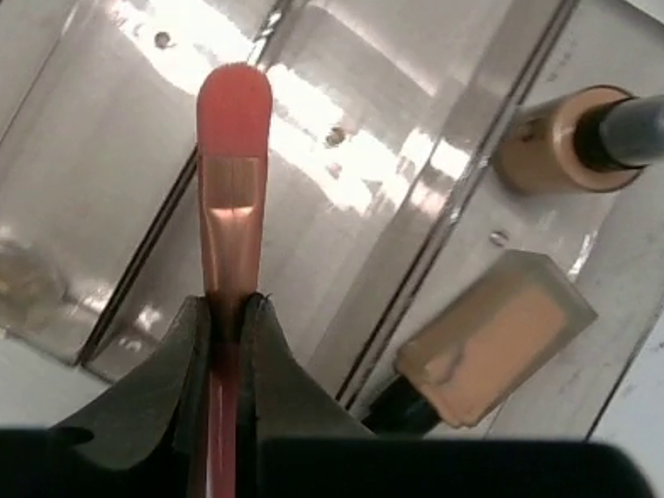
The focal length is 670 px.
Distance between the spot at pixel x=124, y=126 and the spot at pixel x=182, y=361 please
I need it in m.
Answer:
0.180 metres
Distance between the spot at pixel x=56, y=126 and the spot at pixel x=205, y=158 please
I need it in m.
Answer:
0.156 metres
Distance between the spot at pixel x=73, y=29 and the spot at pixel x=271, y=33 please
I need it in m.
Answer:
0.080 metres
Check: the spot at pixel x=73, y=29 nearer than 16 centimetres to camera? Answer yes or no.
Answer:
no
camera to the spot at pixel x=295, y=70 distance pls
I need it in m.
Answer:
0.268 metres
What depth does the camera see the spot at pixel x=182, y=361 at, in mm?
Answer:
103 millimetres
